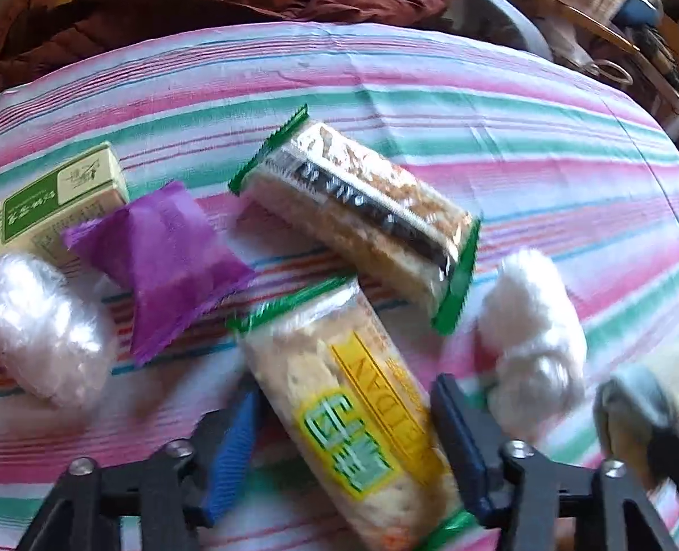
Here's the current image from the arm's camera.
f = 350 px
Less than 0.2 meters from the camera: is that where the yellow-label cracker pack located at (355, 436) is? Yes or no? yes
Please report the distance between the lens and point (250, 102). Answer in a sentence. It's 0.179 meters away.
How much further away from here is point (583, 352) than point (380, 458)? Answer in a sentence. That's about 0.021 meters.
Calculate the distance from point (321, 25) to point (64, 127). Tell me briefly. 0.204 meters or so.
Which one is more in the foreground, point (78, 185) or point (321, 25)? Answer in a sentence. Point (78, 185) is in front.
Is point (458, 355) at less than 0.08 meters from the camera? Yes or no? no
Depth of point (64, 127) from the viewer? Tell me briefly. Roughly 0.152 meters.
